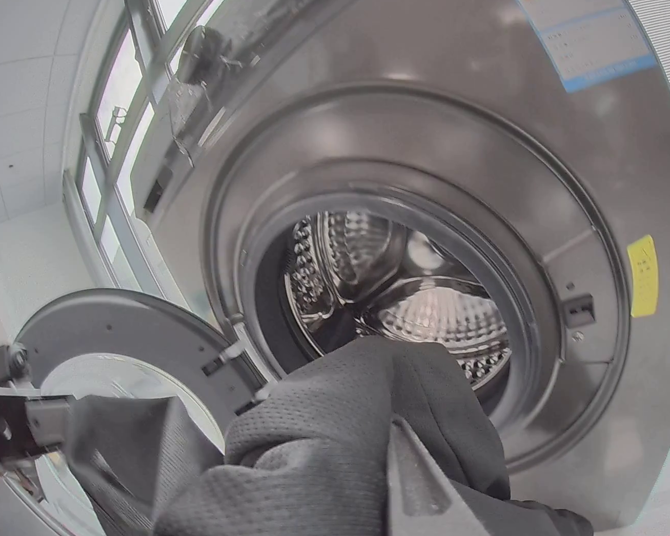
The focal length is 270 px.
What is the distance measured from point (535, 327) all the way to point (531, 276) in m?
0.041

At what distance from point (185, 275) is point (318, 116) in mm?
318

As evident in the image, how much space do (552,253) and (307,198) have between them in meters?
0.187

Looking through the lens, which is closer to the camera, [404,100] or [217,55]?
[404,100]

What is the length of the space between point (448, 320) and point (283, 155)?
17.55 inches

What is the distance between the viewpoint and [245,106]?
205 mm

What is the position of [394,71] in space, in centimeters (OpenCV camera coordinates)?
(3.5, -12.4, 14.1)

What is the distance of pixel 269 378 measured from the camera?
37.9 cm

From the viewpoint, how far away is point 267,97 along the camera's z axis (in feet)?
0.631

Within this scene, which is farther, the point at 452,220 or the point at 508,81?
the point at 452,220

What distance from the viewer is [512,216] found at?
14.5 centimetres

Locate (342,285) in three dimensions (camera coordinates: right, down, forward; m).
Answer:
(0.017, 0.042, 0.633)

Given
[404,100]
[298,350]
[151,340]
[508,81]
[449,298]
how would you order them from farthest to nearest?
[449,298]
[298,350]
[151,340]
[404,100]
[508,81]

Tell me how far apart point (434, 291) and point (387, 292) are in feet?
0.357

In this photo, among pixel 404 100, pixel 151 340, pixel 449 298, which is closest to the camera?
pixel 404 100

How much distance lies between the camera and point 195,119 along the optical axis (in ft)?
0.769

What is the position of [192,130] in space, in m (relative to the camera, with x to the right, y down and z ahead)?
(-0.150, -0.142, 0.243)

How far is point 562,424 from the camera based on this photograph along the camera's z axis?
0.551 ft

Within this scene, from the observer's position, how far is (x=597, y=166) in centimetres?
10.1

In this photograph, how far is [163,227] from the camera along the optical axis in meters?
0.362

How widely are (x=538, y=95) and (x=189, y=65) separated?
0.288m

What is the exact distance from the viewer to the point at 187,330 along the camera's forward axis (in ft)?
1.073

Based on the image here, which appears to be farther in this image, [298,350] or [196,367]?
[298,350]
